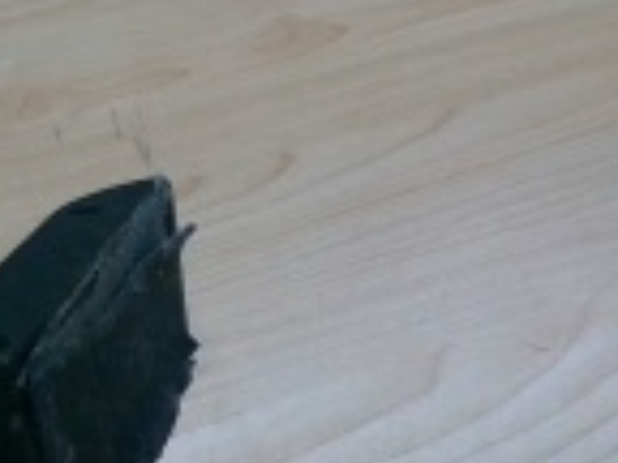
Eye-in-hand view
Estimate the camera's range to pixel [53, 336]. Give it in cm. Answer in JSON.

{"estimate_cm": 8.1}

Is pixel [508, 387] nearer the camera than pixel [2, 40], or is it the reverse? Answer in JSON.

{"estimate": "pixel [508, 387]"}

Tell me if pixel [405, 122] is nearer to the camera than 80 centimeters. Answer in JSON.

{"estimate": true}

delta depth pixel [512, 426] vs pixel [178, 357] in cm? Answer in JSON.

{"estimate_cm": 15.3}

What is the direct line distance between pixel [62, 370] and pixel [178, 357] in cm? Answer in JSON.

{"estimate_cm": 3.0}

